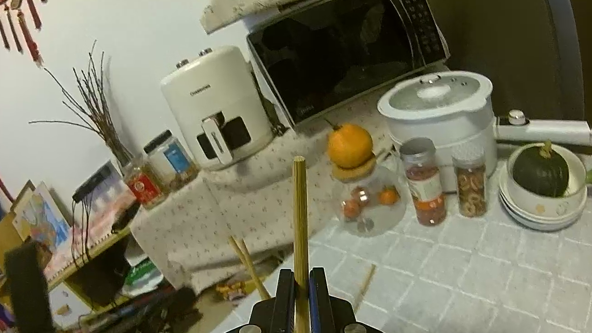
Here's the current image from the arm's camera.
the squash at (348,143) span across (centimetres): 7.5
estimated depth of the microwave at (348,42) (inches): 21.4
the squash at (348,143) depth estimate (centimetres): 44.4
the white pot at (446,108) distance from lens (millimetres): 386
